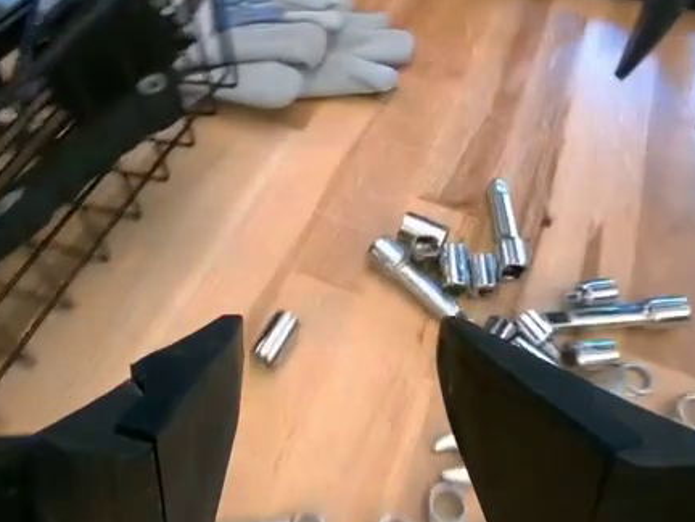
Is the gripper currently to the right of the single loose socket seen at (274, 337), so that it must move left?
yes
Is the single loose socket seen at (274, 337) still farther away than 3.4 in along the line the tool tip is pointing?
yes
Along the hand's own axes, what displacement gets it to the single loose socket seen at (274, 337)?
0.5 in left, then 2.9 in down, then 5.4 in forward
